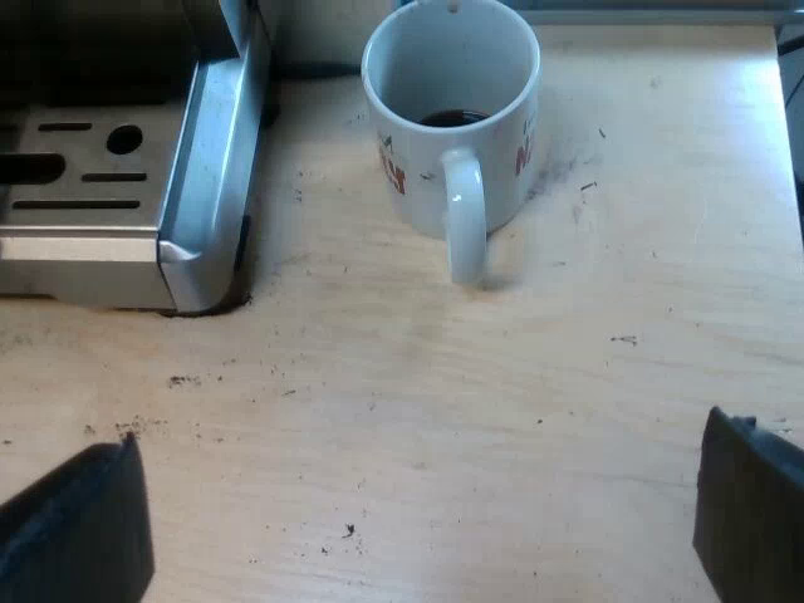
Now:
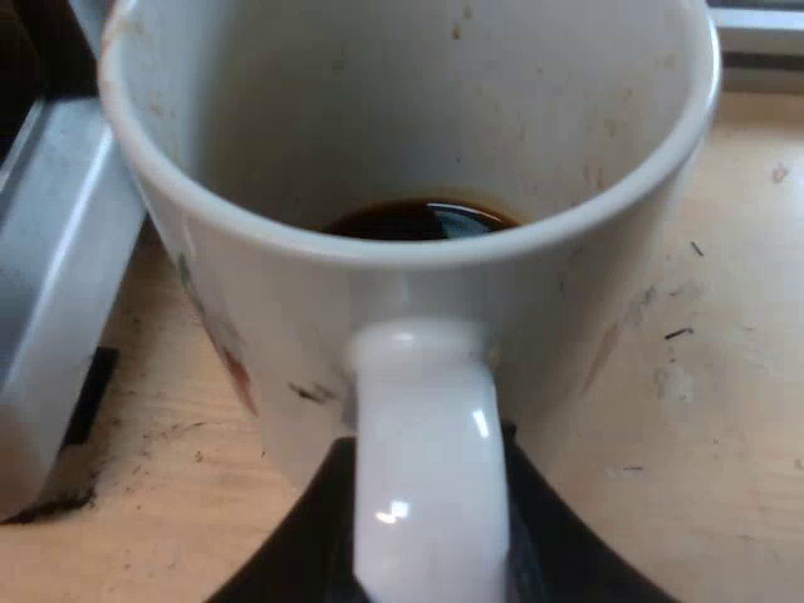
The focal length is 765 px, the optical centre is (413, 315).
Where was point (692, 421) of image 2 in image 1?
[594, 236]
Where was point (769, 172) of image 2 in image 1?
[650, 80]
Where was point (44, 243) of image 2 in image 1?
[216, 150]
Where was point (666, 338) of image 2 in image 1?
[581, 189]
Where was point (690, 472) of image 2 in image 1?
[591, 263]
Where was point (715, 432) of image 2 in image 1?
[606, 241]
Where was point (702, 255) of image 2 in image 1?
[604, 137]
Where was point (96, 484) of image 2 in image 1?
[251, 291]
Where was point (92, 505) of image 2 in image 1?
[250, 303]
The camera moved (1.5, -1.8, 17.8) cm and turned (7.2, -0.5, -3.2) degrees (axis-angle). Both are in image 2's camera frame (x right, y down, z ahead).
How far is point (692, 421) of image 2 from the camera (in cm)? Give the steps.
Match in image 1: (594, 236)
Lens distortion: small
Corrected for the turn = (594, 236) rotated by (-7.2, 0.5, 3.2) degrees = (602, 343)
Disparity in x = 602 - 692 = -90 px
Pixels from centre = 602 - 413 = 189 px
Depth = (focal length * move right - pixels from centre * move ahead) / disparity = (765 * 1.5 - 189 * 17.8) / (-90) = (1147.5 - 3364.2) / (-90) = -2216.7 / (-90) = 24.6 cm
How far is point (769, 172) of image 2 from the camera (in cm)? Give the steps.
Match in image 1: (650, 80)
Lens distortion: small
Corrected for the turn = (650, 80) rotated by (-7.2, 0.5, 3.2) degrees = (660, 195)
Disparity in x = 660 - 769 = -109 px
Pixels from centre = 660 - 413 = 247 px
Depth = (focal length * move right - pixels from centre * move ahead) / disparity = (765 * 1.5 - 247 * 17.8) / (-109) = (1147.5 - 4396.6) / (-109) = -3249.1 / (-109) = 29.8 cm
